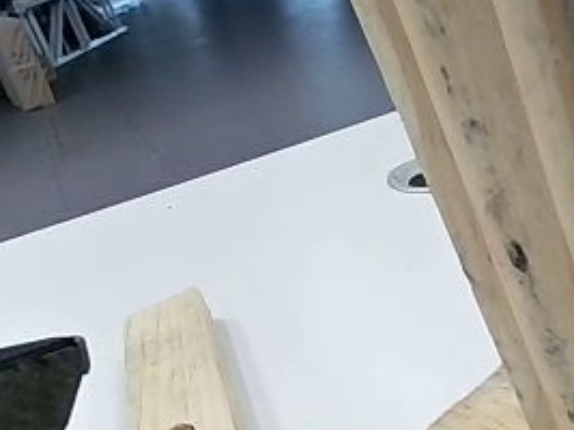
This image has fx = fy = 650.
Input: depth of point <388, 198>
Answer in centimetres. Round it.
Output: 38 centimetres
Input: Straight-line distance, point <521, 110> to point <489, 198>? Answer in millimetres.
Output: 18 millimetres
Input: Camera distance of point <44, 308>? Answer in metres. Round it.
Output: 0.35 metres
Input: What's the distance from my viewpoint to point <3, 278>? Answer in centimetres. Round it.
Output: 40 centimetres
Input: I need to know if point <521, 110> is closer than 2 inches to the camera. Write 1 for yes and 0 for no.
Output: 0
